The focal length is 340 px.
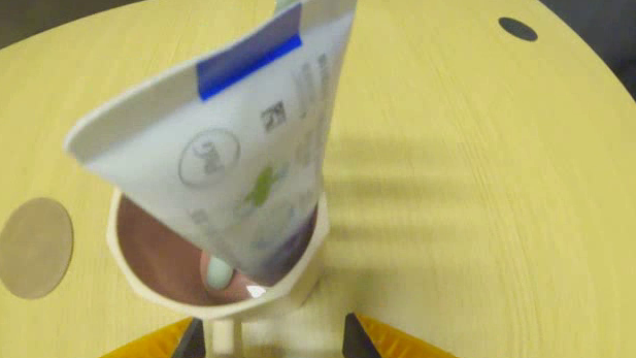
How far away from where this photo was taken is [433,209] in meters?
0.209

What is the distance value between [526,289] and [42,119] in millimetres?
462

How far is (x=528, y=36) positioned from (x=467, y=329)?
0.389 metres

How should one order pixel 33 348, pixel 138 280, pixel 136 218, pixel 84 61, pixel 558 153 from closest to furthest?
1. pixel 138 280
2. pixel 136 218
3. pixel 33 348
4. pixel 558 153
5. pixel 84 61

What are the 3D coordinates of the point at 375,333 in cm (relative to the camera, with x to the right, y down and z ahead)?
(2.6, 7.4, 12.4)

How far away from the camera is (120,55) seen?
0.296 metres

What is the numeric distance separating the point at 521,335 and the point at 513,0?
20.10 inches

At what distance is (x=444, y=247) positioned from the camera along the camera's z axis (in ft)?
0.641

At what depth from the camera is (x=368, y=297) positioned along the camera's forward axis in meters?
0.181

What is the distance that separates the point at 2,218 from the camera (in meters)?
0.193

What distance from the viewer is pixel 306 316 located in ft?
0.573

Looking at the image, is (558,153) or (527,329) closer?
(527,329)

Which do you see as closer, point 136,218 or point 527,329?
point 136,218

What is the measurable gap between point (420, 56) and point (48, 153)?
1.207 feet

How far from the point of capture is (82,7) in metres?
0.334

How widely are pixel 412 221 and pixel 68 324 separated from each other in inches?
9.82

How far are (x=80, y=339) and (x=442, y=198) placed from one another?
0.887ft

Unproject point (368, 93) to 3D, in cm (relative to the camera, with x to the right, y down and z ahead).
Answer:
(4.3, -7.9, 26.1)

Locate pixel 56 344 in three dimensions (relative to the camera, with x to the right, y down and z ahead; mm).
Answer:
(-179, 136, 148)

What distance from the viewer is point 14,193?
207 millimetres

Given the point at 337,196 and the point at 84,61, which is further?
the point at 84,61

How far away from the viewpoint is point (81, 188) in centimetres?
21.1

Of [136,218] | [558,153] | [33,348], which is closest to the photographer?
[136,218]
